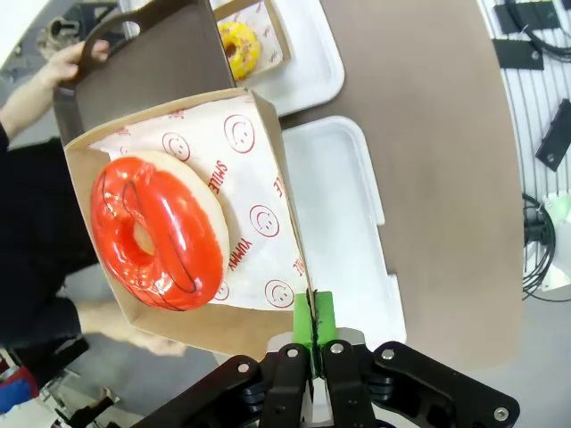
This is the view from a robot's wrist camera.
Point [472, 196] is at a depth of 46.4 cm.
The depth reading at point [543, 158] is 50.7 cm.
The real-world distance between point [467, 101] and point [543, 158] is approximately 28.6 cm.
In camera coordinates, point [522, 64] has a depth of 45.3 cm.
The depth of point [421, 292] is 54.0 cm.
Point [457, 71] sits 40.4 cm from the camera.
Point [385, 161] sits 47.8 cm from the camera.
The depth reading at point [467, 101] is 41.6 cm.
